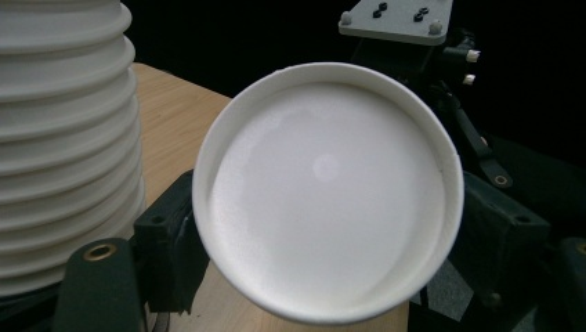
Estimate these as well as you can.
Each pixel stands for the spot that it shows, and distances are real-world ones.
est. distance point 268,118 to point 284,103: 0.6cm.
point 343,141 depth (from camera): 8.0cm.
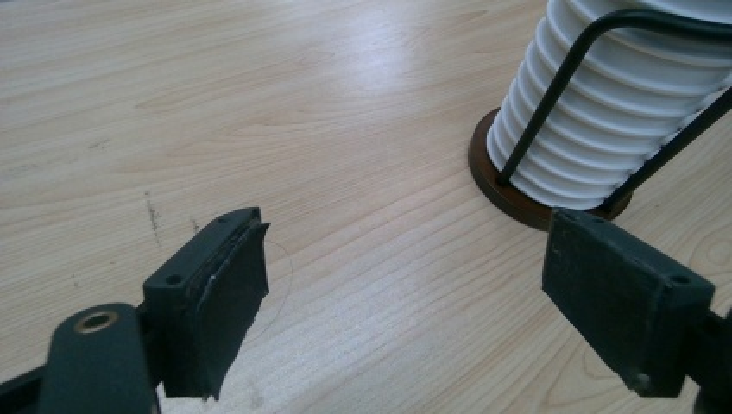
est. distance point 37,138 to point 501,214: 30.5cm.
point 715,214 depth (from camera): 24.5cm.
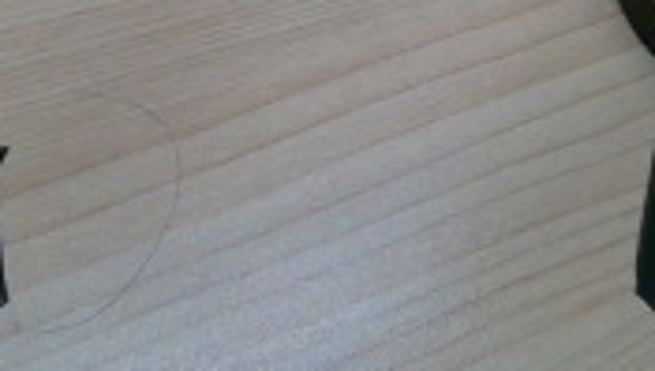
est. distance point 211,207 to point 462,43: 8.2cm.
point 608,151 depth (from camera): 20.9cm.
